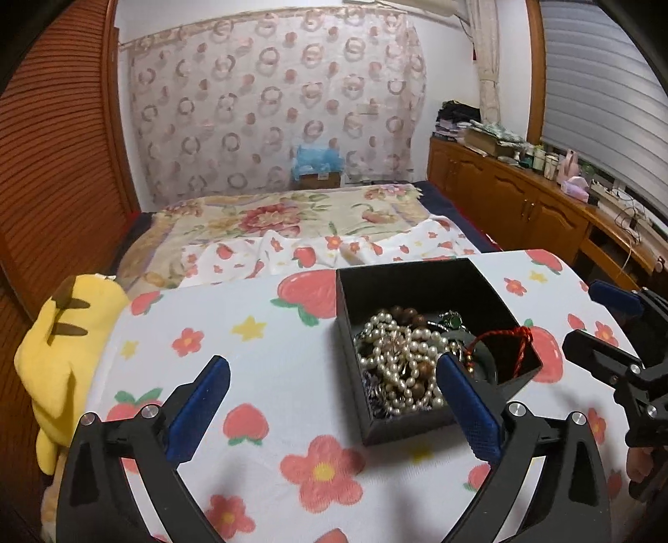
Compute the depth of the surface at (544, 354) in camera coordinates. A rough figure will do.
Approximately 19 cm.
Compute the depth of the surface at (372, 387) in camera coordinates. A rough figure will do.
Approximately 17 cm.
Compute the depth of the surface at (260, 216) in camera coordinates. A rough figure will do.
Approximately 107 cm.
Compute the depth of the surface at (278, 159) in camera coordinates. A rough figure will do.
Approximately 178 cm.
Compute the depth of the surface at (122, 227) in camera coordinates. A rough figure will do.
Approximately 80 cm.
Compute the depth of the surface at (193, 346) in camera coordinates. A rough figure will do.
Approximately 22 cm.
